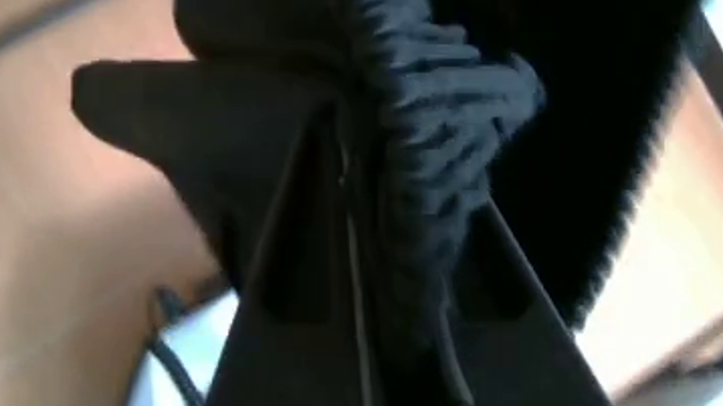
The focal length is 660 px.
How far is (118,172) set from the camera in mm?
1108

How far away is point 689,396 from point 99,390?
0.928 metres

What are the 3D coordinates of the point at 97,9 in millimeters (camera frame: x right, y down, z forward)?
(-462, -339, 1104)

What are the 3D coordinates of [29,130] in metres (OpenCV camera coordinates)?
(-0.554, -0.121, 1.059)

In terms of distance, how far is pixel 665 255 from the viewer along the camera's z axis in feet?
5.108

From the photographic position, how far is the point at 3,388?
1.025 metres

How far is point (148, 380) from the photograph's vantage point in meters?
0.868

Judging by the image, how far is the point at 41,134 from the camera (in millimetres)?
1065

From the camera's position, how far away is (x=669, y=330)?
1.546m

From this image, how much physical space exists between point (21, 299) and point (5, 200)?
163 mm

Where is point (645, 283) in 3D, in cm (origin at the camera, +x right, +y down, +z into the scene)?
(63.2, 17.8, 153.2)

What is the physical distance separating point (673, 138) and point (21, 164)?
1.409 metres

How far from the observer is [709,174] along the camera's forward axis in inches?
63.99

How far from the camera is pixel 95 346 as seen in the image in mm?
1079

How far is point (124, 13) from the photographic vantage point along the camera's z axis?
1.120 metres
